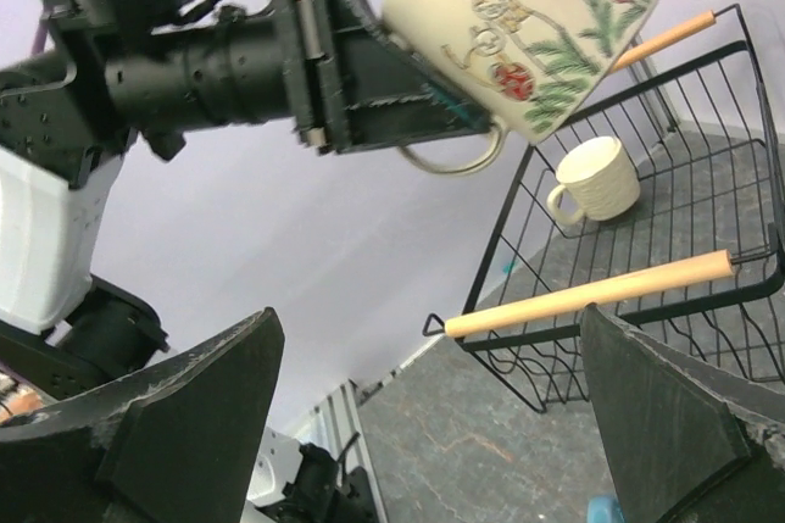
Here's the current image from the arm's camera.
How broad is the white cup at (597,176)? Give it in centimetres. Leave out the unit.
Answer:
13.1
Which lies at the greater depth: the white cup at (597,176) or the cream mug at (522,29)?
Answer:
white cup
